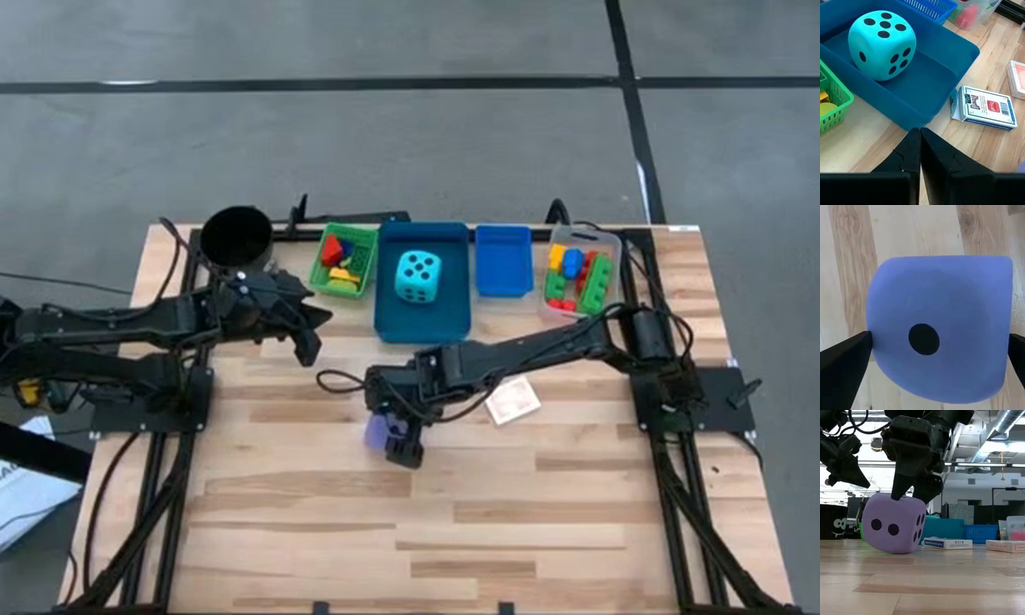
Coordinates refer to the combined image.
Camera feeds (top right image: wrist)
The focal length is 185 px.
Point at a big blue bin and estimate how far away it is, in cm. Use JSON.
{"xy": [938, 62], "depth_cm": 37.6}
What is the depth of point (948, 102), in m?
0.321
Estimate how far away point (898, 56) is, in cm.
27.7
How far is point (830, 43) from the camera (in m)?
0.343
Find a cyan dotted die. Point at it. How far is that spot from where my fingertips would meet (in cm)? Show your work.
Where the fingertips would meet: at (921, 136), depth ≈ 11.0 cm
Cyan dotted die: at (882, 44), depth ≈ 24.8 cm
Forward = object depth - fingertip depth = 24.8 - 11.0 = 13.8 cm
Right of the fingertips ≈ -4.0 cm
Down from the fingertips ≈ -10.0 cm
Total distance = sqrt(forward^2 + right^2 + down^2) = sqrt(13.8^2 + (-4.0)^2 + (-10.0)^2) = 17.5 cm
